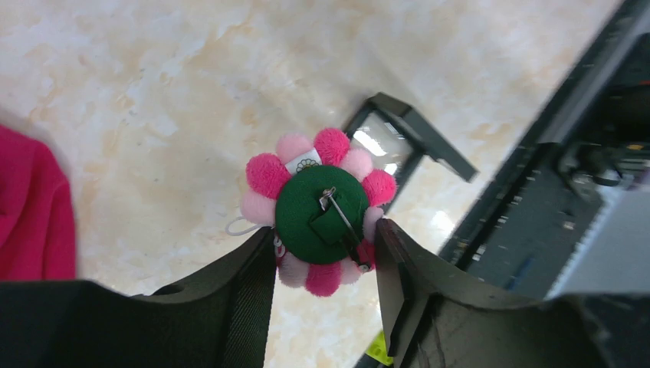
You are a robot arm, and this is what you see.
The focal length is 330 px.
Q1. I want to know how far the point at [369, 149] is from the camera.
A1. I'd estimate 273 mm.

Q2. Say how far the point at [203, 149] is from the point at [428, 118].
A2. Straight line: 187 mm.

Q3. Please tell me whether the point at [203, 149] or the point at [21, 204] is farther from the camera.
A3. The point at [203, 149] is more distant.

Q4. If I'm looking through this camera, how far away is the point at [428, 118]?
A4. It's about 290 mm away.

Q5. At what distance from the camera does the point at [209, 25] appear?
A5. It's 220 mm away.

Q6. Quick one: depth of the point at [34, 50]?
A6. 190 mm.

